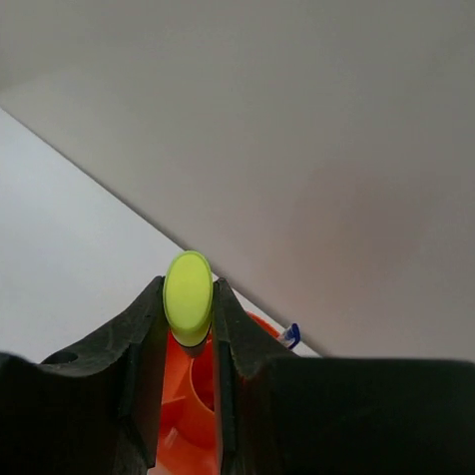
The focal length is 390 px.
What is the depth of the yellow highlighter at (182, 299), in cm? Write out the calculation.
True size ≈ 1.5 cm
Edge pixels: (163, 299), (212, 299)
Size in the image = 212 - 163 = 49 px
Distance = focal length * true size / size in the image = 390 * 1.5 / 49 = 11.9 cm
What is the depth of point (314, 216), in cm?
34.8
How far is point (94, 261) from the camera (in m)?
0.467
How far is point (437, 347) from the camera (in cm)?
34.3
